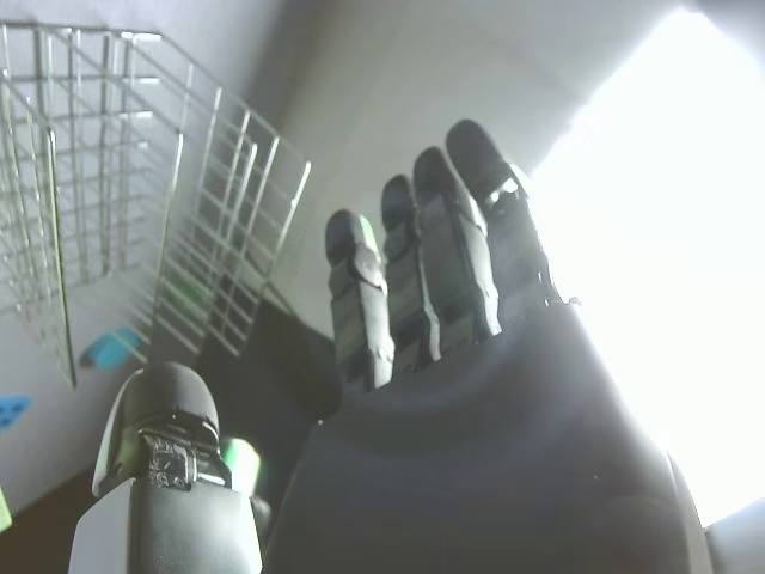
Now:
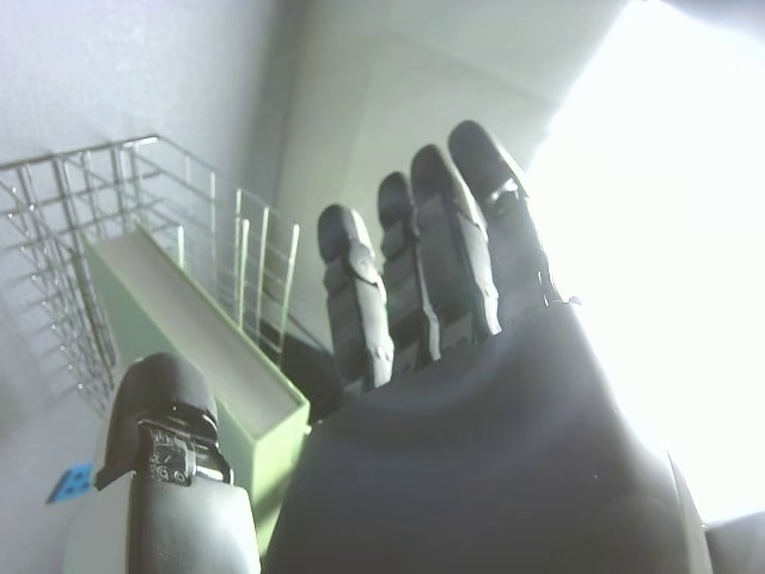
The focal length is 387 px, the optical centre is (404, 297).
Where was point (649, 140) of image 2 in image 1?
[663, 154]
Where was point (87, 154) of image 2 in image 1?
[77, 34]
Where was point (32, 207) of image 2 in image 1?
[2, 81]
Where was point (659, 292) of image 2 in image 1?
[638, 305]
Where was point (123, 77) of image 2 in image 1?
out of view
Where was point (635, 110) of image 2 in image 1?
[656, 121]
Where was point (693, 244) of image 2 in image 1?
[680, 264]
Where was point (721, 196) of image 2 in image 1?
[716, 222]
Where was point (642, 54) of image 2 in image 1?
[675, 66]
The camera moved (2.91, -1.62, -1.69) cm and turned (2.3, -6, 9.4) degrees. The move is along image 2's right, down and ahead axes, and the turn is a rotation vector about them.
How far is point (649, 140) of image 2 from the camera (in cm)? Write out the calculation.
Match in image 1: (663, 154)
Lens distortion: small
Without the rotation = (663, 154) rotated by (-2.3, 6, -9.4) degrees = (693, 115)
Parallax in x = 693 - 649 = 44 px
Pixels from centre = 693 - 404 = 289 px
Depth = (focal length × move right - pixels from centre × move ahead) / parallax = (387 × 2.91 - 289 × (-1.69)) / 44 = (1126.17 - (-488.41)) / 44 = 1614.58 / 44 = 36.7 cm
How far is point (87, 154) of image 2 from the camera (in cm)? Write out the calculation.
Match in image 1: (77, 34)
Lens distortion: too large to triangulate
Depth ≈ 27.0 cm
